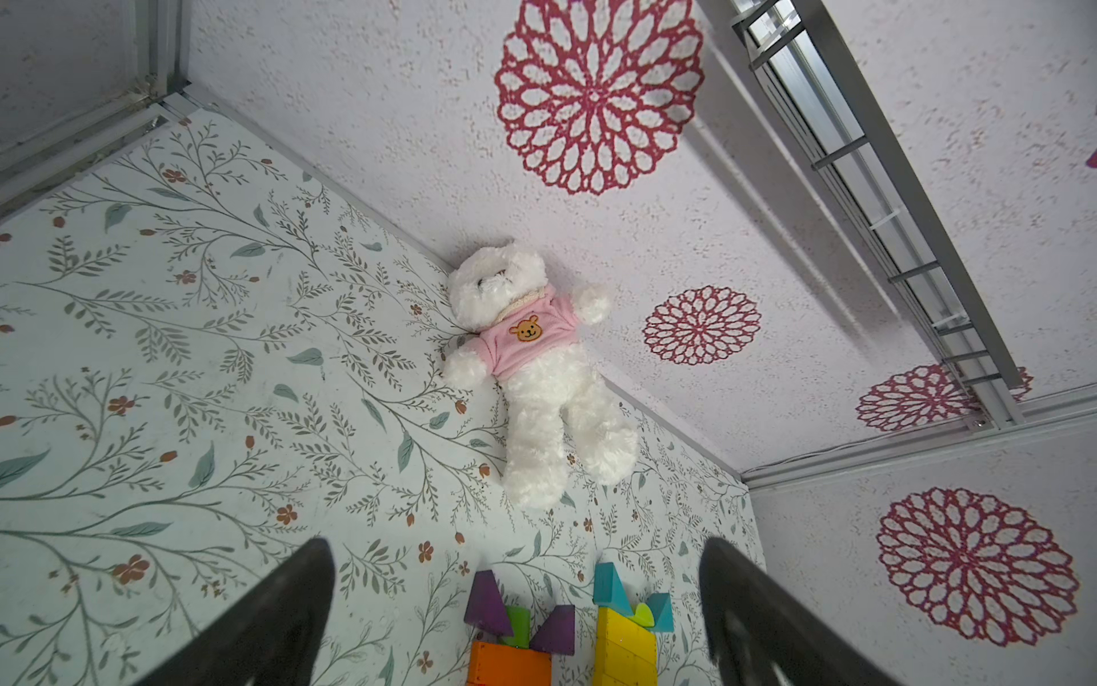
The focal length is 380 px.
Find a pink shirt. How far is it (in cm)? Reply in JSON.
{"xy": [543, 324], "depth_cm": 46.9}
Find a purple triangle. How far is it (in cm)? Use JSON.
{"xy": [554, 639], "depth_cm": 38.5}
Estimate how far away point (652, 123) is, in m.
0.411
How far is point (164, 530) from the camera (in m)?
0.261
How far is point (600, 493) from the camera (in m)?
0.534
